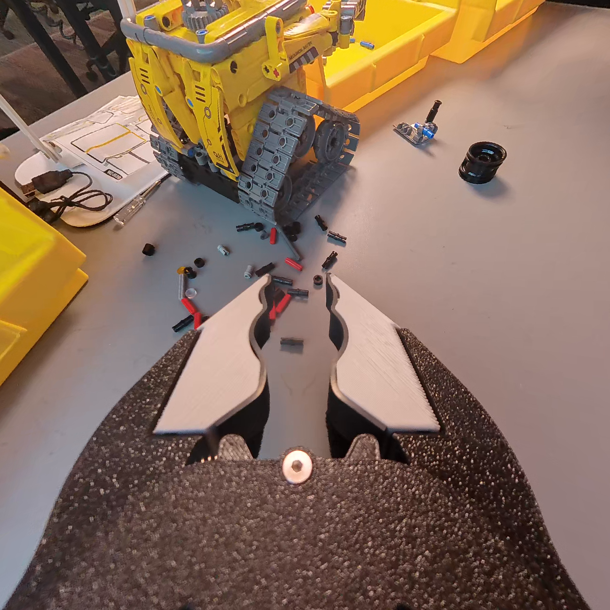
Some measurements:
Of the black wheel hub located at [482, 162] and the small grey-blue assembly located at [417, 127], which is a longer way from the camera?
The small grey-blue assembly
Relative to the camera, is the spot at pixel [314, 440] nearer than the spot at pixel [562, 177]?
Yes
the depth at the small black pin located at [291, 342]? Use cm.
Around 17.6cm
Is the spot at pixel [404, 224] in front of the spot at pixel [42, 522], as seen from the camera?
No
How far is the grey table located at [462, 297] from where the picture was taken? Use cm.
Around 18.6cm
